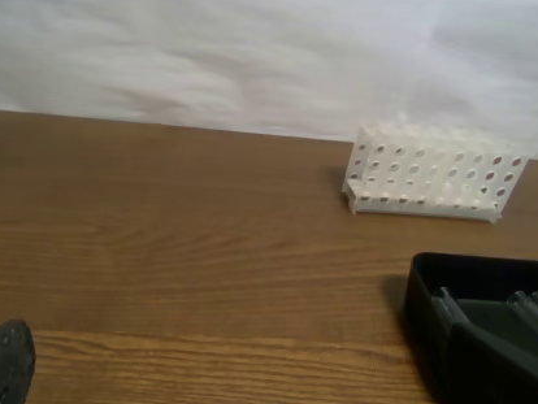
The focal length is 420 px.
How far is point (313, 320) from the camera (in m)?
0.33
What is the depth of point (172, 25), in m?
0.56
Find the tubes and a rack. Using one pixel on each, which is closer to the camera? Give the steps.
Tubes: at (537, 328), depth ≈ 34.6 cm
Rack: at (433, 174), depth ≈ 46.0 cm
Depths: 34.6 < 46.0
Closer: tubes
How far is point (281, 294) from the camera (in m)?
0.35
